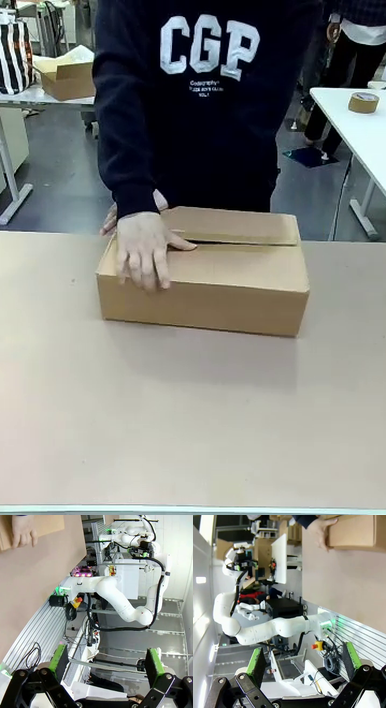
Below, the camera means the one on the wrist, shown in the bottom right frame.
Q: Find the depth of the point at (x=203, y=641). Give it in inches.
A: 139.3 in
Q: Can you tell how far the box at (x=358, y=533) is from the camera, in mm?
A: 382 mm
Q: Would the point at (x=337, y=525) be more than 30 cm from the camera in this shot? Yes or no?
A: Yes
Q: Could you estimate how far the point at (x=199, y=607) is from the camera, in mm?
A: 3490 mm
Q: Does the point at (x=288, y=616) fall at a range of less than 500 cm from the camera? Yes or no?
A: Yes
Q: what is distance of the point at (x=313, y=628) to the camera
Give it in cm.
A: 97.0 cm
